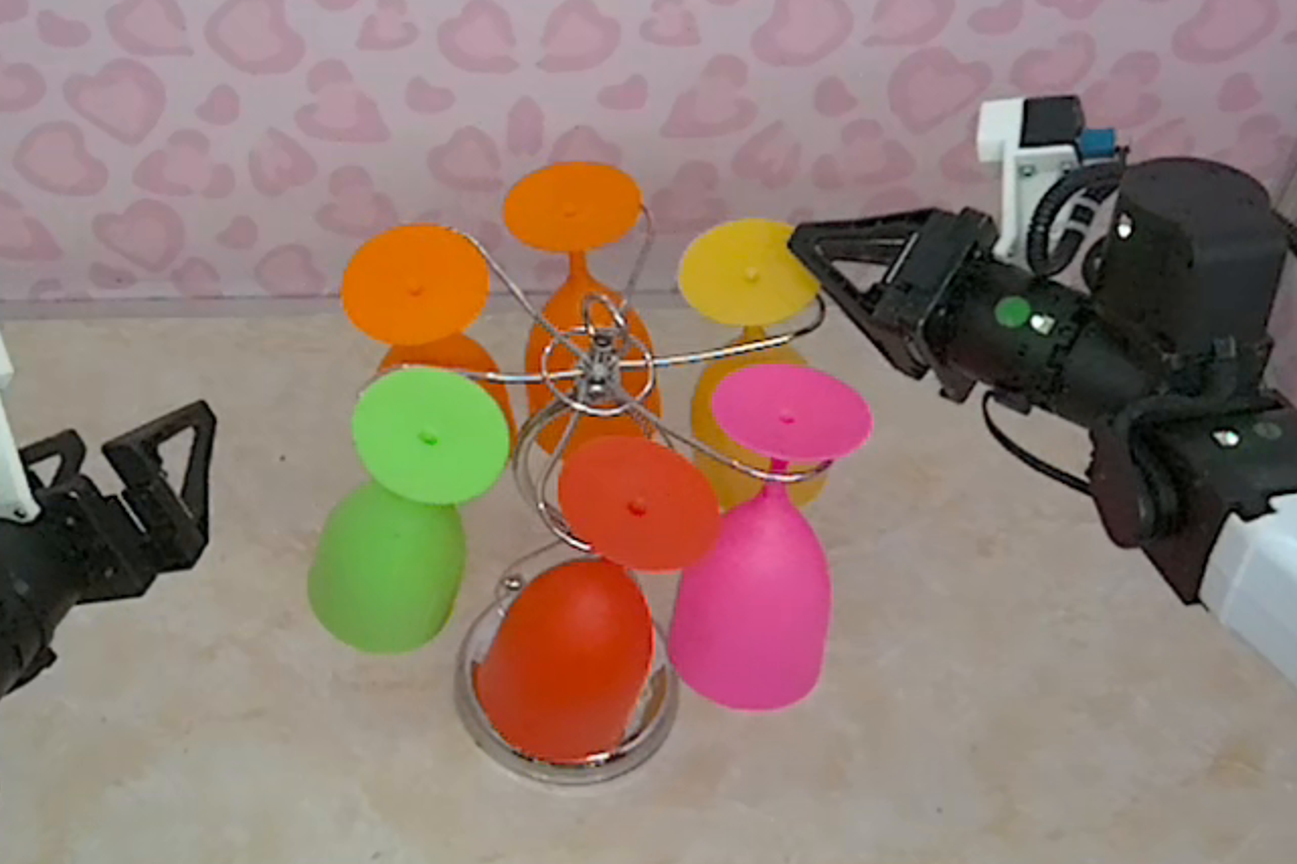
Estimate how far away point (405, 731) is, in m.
0.985
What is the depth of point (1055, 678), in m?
1.015
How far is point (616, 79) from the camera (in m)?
1.105
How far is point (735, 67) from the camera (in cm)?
109.9
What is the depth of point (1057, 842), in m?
0.939
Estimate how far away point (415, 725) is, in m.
0.994
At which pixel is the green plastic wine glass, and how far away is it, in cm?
(427, 442), 71.2 cm
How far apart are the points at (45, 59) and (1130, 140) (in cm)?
81.4
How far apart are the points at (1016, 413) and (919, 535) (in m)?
0.401
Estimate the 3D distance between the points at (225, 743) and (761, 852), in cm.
34.7
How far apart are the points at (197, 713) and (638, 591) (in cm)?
37.8
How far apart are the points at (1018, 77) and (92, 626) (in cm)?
77.3
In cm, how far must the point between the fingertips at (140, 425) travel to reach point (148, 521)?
9.7
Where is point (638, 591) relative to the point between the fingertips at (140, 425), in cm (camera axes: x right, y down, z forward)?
25.1, 8.2, -2.7
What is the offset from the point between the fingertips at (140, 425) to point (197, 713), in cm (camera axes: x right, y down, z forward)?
-0.9, 18.8, 22.6
